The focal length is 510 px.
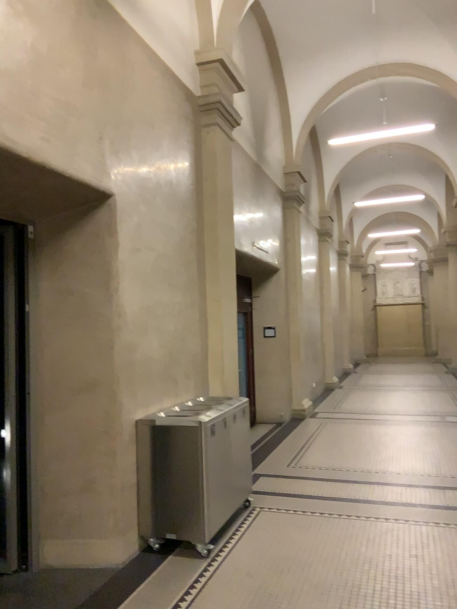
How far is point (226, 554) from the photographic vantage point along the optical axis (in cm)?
374

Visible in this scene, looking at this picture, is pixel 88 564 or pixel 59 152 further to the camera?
pixel 88 564

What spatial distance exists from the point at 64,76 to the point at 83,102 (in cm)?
23

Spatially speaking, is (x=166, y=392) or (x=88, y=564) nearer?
(x=88, y=564)

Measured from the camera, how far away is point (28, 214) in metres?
3.70

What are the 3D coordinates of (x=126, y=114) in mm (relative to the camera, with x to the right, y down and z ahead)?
(-815, -1477, 4074)

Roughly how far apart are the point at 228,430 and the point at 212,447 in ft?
1.59

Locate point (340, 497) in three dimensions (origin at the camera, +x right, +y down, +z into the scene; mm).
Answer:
(1055, 1865, 4738)

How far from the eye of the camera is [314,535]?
399cm

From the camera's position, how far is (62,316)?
3.78 meters

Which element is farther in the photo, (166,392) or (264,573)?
(166,392)

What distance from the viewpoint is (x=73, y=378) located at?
12.3 feet

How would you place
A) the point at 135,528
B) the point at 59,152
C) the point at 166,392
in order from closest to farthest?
the point at 59,152 < the point at 135,528 < the point at 166,392

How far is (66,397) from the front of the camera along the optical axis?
12.3 ft

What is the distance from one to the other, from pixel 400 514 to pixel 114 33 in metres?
4.61

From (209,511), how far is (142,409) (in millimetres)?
950

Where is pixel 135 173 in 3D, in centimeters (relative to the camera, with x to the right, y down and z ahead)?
(-76, -103, 419)

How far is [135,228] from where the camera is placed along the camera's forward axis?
414cm

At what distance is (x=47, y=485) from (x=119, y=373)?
0.95 m

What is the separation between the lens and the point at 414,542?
12.5 feet

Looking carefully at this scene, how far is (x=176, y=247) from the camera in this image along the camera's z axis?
4.89m

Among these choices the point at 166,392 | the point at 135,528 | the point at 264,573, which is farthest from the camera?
the point at 166,392

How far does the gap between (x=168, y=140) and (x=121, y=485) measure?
311cm
